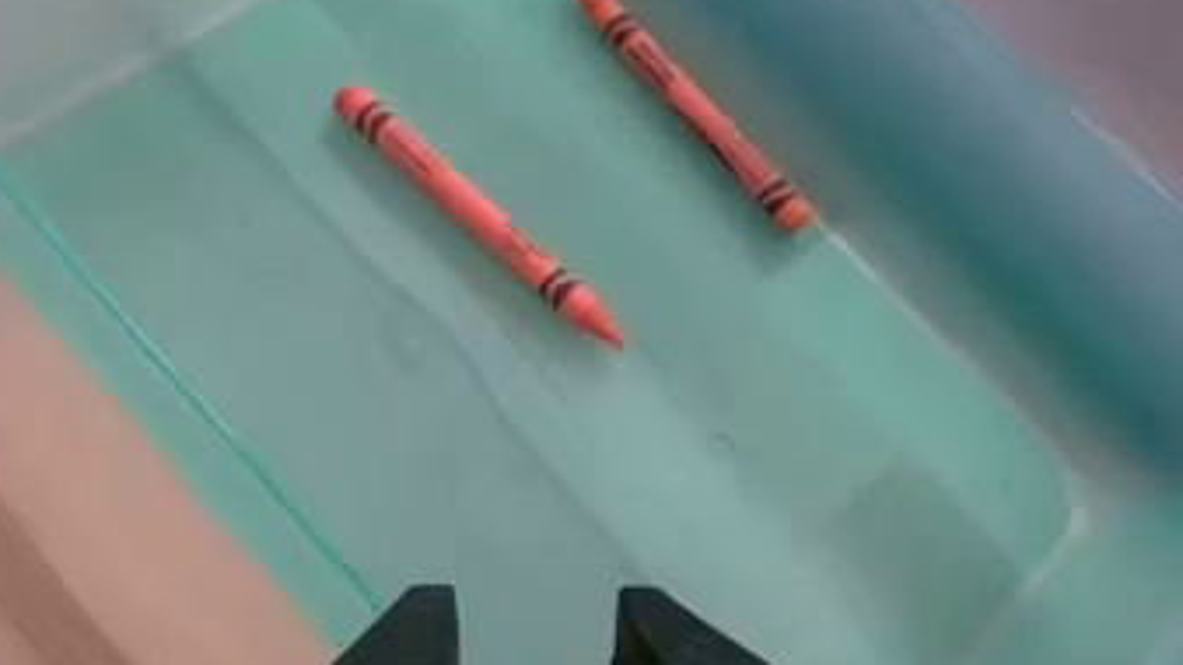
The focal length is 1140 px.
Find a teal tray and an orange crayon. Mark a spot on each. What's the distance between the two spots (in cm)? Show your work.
Teal tray: pixel (957, 435), depth ≈ 28.0 cm
Orange crayon: pixel (365, 113), depth ≈ 27.2 cm
Offset in the image plane ≈ 16.5 cm
Depth offset = 28.0 - 27.2 = 0.8 cm
Total distance = sqrt(offset in the image plane^2 + depth offset^2) = sqrt(16.5^2 + 0.8^2) = 16.5 cm
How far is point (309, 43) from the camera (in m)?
0.287
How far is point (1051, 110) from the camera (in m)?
0.241
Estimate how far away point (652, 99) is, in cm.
30.0
